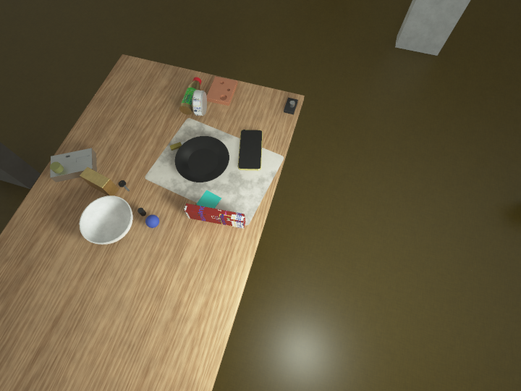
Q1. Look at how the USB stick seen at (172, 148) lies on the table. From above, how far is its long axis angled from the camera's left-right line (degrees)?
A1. 24 deg

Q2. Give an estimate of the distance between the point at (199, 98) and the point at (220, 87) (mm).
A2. 140 mm

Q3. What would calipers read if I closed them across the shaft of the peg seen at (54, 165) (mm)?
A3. 31 mm

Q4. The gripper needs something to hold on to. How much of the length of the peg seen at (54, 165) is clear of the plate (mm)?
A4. 21 mm

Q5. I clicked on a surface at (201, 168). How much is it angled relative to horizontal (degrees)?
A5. 0 deg

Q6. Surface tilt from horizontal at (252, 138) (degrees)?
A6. 0 deg

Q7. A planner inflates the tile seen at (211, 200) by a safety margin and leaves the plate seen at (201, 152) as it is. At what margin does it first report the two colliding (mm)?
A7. 27 mm

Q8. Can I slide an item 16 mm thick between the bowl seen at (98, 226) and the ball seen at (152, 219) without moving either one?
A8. Yes

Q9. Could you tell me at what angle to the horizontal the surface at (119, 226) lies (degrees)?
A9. 2 deg

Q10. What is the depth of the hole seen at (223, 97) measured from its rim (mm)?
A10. 9 mm

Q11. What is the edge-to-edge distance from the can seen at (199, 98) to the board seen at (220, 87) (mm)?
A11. 11 mm

